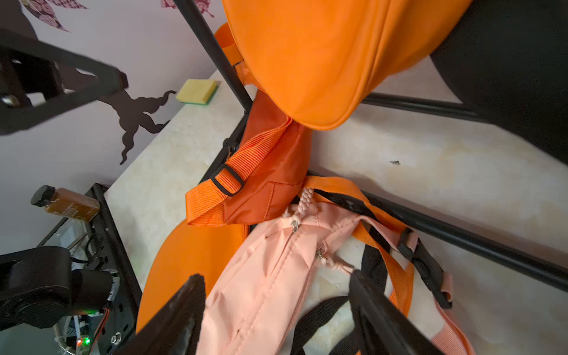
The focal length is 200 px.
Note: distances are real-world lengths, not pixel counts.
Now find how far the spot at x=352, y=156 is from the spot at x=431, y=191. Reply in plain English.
A straight line from the spot at x=431, y=191 to the spot at x=352, y=156 would be 113 mm long.
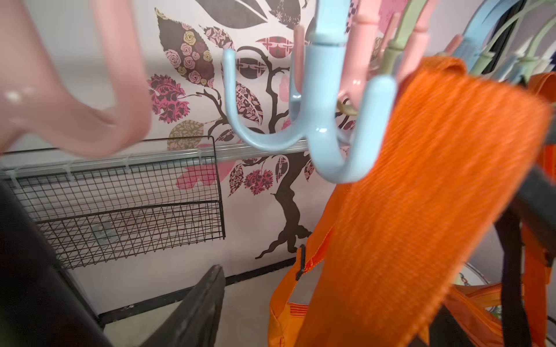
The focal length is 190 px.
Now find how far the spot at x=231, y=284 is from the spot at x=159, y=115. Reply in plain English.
A straight line from the spot at x=159, y=115 to the spot at x=231, y=284 would be 509 mm long.
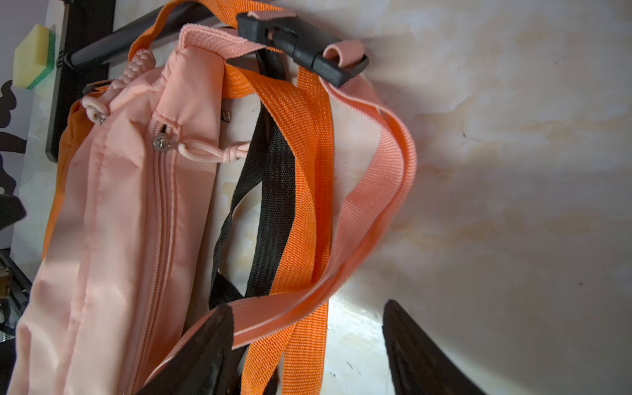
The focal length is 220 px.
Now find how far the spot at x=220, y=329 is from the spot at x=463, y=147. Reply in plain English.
A straight line from the spot at x=463, y=147 to the spot at x=220, y=329 would be 138 mm long.
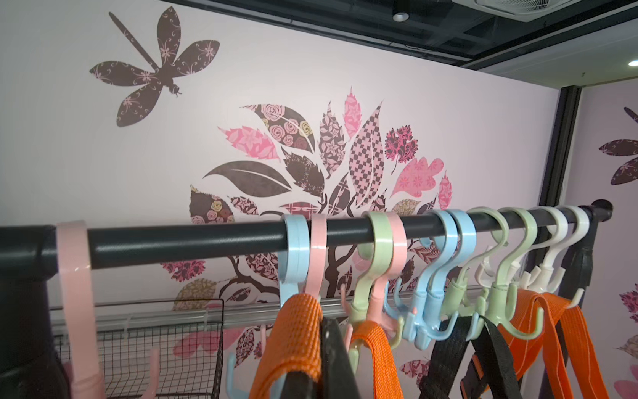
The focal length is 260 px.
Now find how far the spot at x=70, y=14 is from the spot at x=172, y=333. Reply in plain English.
A straight line from the spot at x=172, y=333 to the spot at x=70, y=14 would be 532 mm long.
